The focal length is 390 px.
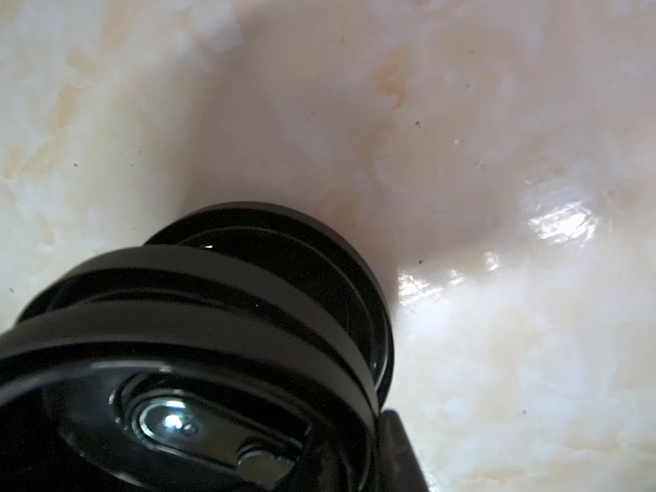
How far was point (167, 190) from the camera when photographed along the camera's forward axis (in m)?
0.14

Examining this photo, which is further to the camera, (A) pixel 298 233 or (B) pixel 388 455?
(A) pixel 298 233

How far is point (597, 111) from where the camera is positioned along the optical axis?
105 mm

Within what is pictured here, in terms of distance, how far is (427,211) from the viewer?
12.5 centimetres

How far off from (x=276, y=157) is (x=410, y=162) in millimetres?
43

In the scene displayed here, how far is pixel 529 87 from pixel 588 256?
0.05 meters

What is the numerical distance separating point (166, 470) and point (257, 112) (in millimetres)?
96

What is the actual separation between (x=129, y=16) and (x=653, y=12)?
0.499ft

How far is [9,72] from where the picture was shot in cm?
14.0

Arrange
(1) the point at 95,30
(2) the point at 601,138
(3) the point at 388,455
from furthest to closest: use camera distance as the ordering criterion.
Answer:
(1) the point at 95,30 > (2) the point at 601,138 > (3) the point at 388,455

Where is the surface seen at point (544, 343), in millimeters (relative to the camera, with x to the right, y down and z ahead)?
(75, 31, 134)

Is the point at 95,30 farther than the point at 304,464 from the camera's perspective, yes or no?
Yes

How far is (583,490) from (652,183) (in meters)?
0.11

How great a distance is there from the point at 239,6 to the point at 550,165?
0.340ft

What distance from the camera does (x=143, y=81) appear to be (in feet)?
0.43

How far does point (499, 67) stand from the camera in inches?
4.17

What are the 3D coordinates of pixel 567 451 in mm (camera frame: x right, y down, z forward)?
(90, 71, 148)

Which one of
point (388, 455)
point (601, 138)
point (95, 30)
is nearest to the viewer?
point (388, 455)

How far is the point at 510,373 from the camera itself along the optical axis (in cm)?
14.1

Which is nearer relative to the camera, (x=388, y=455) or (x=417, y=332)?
(x=388, y=455)

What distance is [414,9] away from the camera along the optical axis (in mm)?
105

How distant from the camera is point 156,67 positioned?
12.8 centimetres

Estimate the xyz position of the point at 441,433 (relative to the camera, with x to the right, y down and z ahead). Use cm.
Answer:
(4.4, 6.7, 15.6)
